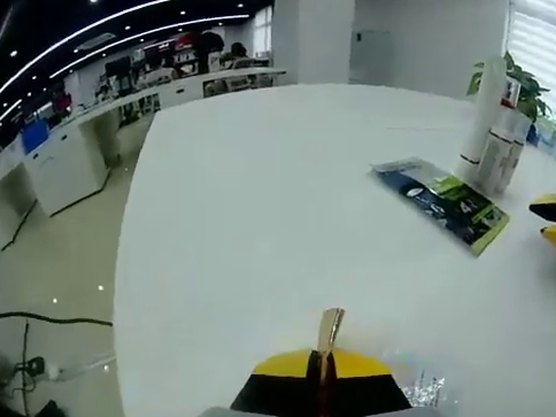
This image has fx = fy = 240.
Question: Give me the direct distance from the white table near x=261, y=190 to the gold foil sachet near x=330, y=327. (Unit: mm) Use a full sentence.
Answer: A straight line from the white table near x=261, y=190 to the gold foil sachet near x=330, y=327 would be 152 mm long.

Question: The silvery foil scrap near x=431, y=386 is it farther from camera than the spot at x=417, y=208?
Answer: No.

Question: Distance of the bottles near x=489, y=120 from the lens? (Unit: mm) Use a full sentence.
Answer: Along the camera's viewing axis, the bottles near x=489, y=120 is 187 mm out.

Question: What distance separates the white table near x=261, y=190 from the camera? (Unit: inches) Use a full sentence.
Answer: The white table near x=261, y=190 appears at a camera distance of 9 in.

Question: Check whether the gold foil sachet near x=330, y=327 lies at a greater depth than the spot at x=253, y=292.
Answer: No.

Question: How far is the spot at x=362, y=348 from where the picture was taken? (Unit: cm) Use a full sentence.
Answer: In camera coordinates, the spot at x=362, y=348 has a depth of 10 cm.

